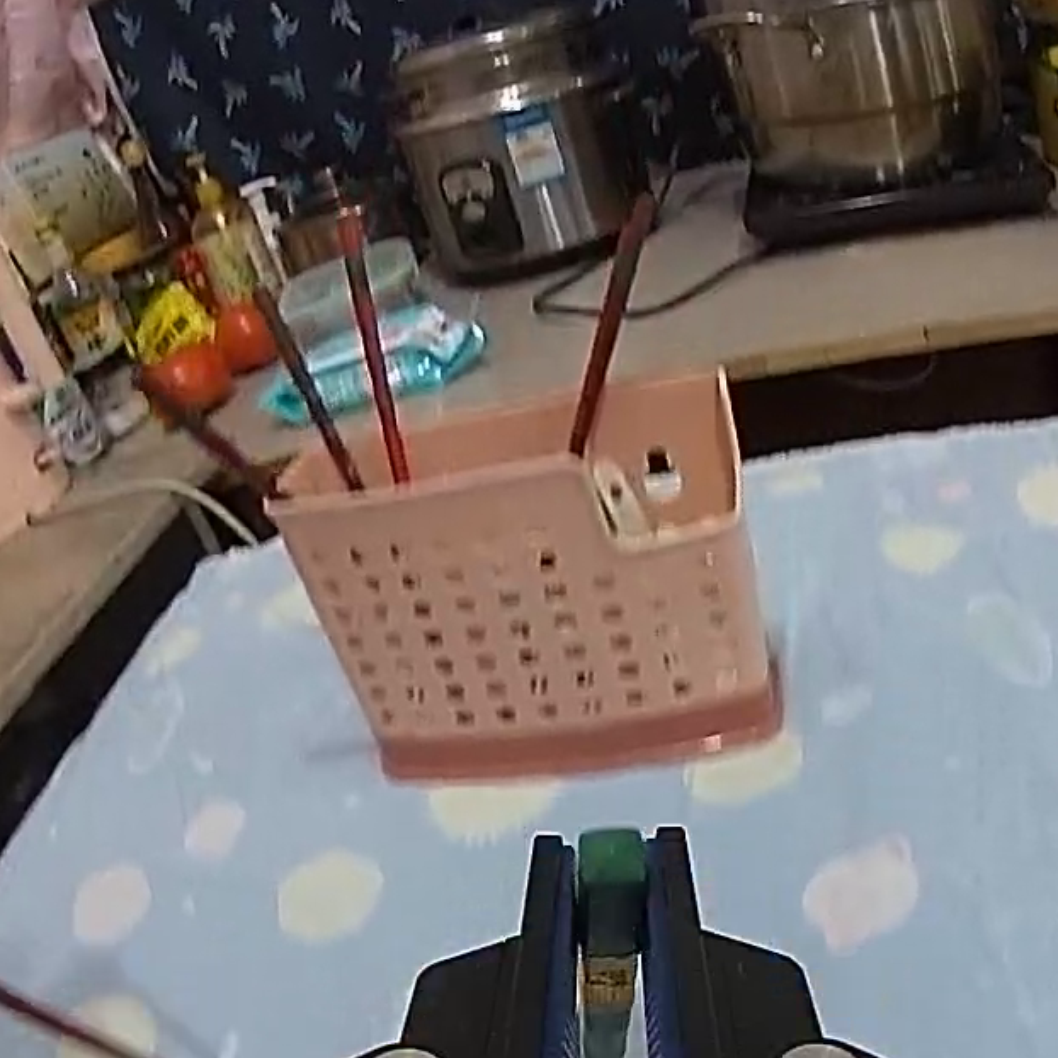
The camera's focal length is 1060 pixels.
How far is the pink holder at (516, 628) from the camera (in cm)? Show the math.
Physical size ≈ 18.2 cm
Opposite edges: (323, 628), (750, 554)
Apparent size = √((750 - 323)² + (628 - 554)²) = 433 px
Distance from the camera = focal length × physical size / apparent size = 1060 × 18.2 / 433 = 44.6 cm
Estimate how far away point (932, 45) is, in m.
0.780
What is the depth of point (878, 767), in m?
0.406
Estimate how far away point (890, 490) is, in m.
0.573
